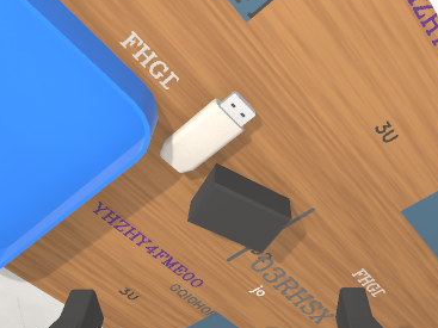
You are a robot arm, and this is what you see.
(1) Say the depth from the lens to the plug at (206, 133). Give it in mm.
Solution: 195 mm
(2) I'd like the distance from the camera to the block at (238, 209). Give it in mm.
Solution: 205 mm
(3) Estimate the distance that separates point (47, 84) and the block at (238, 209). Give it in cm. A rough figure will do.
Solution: 10 cm
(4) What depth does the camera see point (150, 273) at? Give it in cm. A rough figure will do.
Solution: 26 cm
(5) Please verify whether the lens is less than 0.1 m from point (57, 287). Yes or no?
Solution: no
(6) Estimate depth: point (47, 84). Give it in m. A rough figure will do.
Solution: 0.19 m
